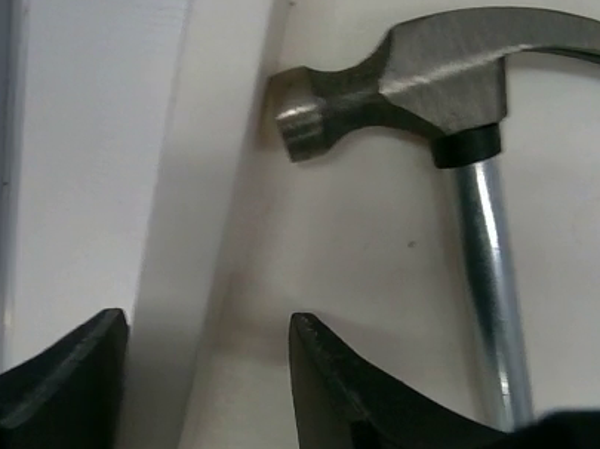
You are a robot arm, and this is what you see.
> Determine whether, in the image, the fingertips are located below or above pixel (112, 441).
above
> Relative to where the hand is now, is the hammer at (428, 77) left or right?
right
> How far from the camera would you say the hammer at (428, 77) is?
about 118 mm
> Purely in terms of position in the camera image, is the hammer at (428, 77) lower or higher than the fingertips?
higher
